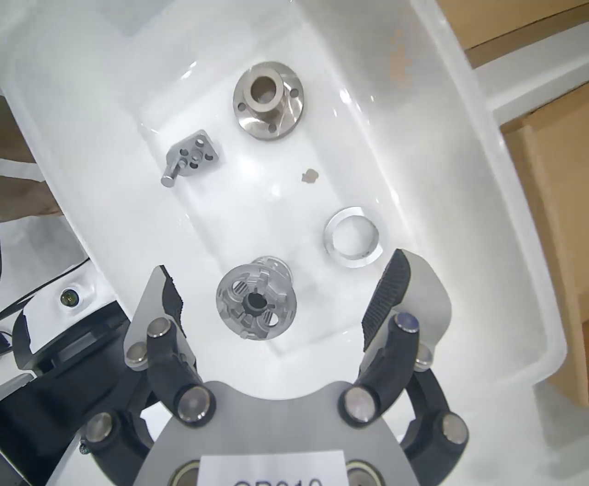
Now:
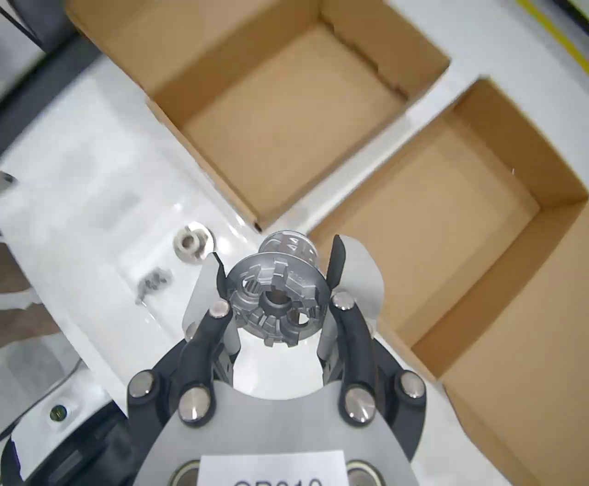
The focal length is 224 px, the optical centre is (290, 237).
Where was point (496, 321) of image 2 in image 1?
out of view
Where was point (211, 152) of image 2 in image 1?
out of view
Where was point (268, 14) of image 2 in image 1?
out of view
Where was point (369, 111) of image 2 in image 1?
out of view
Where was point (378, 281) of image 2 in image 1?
moved
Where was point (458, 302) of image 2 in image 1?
out of view
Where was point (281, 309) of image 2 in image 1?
moved
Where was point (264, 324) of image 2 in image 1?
moved
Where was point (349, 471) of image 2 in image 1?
on the gripper
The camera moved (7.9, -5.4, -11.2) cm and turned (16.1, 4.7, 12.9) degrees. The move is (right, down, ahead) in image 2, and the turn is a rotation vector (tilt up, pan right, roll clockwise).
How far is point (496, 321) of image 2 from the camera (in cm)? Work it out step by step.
Same point in image 1: out of view, so can't triangulate
Depth by eye ~ 23.1 cm
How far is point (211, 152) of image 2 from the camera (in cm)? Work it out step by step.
Same point in image 1: out of view, so can't triangulate
Depth by eye ~ 31.0 cm
